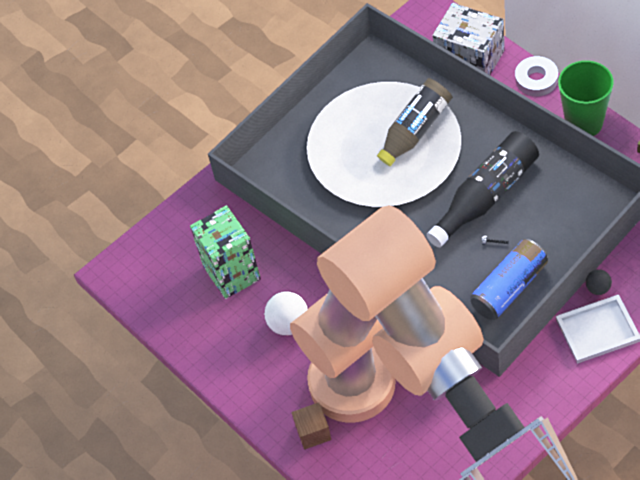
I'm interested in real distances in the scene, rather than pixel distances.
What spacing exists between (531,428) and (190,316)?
69.0cm

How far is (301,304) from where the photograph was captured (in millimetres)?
2444

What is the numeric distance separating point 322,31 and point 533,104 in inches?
53.61

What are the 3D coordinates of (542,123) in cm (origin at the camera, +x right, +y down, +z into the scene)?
(36.3, -19.0, 259.8)

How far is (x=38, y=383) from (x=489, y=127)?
1271mm

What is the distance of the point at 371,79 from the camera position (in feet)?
8.969

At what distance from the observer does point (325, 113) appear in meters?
2.679

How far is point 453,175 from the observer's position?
260.5 cm

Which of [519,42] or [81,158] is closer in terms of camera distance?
[519,42]

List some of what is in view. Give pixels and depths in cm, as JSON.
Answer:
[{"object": "bottle", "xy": [486, 185], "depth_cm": 251.8}, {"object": "can", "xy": [509, 279], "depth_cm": 242.6}]

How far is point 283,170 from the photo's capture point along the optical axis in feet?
8.693

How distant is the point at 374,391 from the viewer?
2.369m

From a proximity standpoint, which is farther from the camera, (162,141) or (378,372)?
(162,141)

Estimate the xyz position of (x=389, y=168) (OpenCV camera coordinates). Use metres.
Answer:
(0.114, -0.118, 2.622)

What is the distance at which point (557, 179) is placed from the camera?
8.457ft

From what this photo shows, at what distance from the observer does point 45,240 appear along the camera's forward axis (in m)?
3.618

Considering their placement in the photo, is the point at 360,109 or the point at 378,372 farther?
the point at 360,109

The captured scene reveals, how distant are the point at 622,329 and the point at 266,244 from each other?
1.912ft
